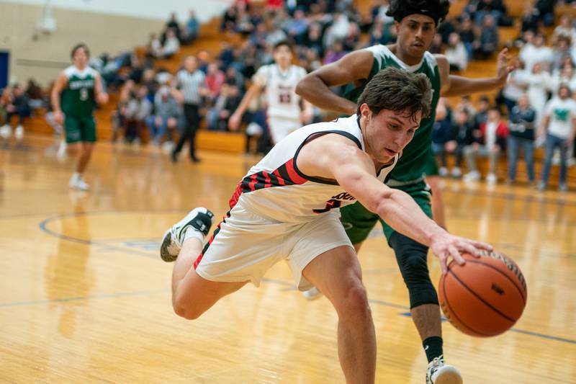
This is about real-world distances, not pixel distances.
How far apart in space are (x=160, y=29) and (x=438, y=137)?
55.8ft

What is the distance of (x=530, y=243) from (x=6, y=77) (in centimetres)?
2458

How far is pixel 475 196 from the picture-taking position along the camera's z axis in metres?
14.1

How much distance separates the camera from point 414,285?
414 centimetres

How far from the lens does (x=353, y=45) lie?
20.8 m

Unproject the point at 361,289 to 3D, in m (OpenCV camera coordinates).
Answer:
(0.31, 0.41, 3.48)

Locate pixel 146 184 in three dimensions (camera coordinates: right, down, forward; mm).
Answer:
(-2235, -125, 12984)

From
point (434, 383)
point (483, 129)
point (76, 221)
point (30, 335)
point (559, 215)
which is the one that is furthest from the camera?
point (483, 129)

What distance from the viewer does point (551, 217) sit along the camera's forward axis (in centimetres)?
1182

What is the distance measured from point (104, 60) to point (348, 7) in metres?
9.75

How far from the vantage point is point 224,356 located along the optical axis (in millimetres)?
4355

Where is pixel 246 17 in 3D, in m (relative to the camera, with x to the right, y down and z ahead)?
(-1.38, -5.79, 27.31)

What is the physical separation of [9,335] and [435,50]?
52.0 feet

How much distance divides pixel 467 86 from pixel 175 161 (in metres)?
13.5

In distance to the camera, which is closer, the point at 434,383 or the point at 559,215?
the point at 434,383

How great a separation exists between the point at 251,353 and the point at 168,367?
0.53 meters

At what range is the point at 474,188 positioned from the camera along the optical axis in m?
15.6

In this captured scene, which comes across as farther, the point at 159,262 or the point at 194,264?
the point at 159,262

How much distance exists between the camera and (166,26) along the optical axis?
1161 inches

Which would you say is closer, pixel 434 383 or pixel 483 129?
pixel 434 383

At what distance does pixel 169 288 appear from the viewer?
19.6 ft

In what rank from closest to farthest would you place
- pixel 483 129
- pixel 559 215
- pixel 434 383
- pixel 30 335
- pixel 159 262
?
1. pixel 434 383
2. pixel 30 335
3. pixel 159 262
4. pixel 559 215
5. pixel 483 129

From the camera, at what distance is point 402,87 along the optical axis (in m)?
3.20
